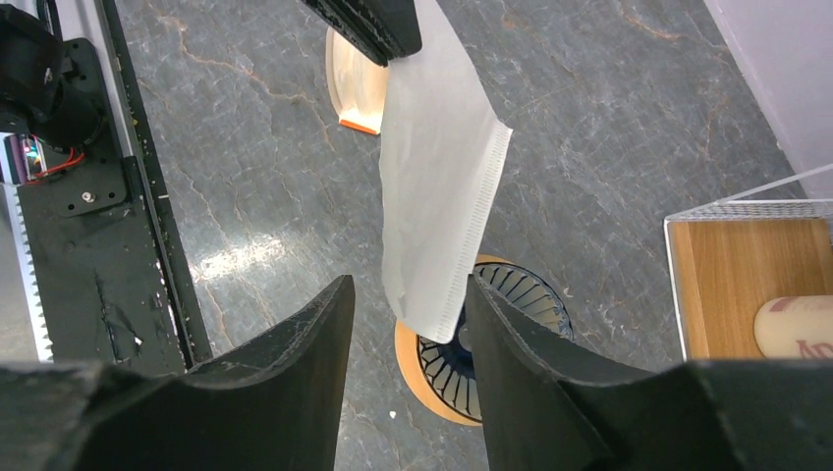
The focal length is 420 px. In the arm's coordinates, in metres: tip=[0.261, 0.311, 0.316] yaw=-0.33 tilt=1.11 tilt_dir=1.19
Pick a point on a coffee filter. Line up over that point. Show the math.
Coffee filter: pixel (437, 196)
Where the gripper would land: (407, 288)
Offset right in the image ≈ 0.011 m
Offset up in the image ≈ 0.035 m
Image right, in the arm's axes = (cos(yaw), sin(yaw)) = (cos(-0.33), sin(-0.33)) = (0.946, -0.324)
Image up, in the arm's axes = (-sin(yaw), cos(yaw)) = (0.324, 0.946)
Move = offset right × image right + offset up × image up = 0.011 × (0.946, -0.324) + 0.035 × (0.324, 0.946) = (0.022, 0.030) m
New position = tip + move = (0.261, 0.311) + (0.022, 0.030) = (0.283, 0.341) m
Distance to move = √(0.022² + 0.030²) = 0.037 m
Lined up before the move (within 0.02 m)? 0.037 ≥ 0.02, so no
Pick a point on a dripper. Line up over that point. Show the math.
Dripper: pixel (531, 299)
Where the gripper would land: (407, 288)
Offset right in the image ≈ 0.089 m
Offset up in the image ≈ 0.004 m
Image right, in the arm's axes = (cos(yaw), sin(yaw)) = (cos(-0.33), sin(-0.33)) = (0.946, -0.324)
Image up, in the arm's axes = (-sin(yaw), cos(yaw)) = (0.324, 0.946)
Move = offset right × image right + offset up × image up = 0.089 × (0.946, -0.324) + 0.004 × (0.324, 0.946) = (0.085, -0.025) m
New position = tip + move = (0.261, 0.311) + (0.085, -0.025) = (0.346, 0.286) m
Distance to move = √(0.085² + (-0.025)²) = 0.089 m
Lined up before the move (within 0.02 m)? 0.089 ≥ 0.02, so no
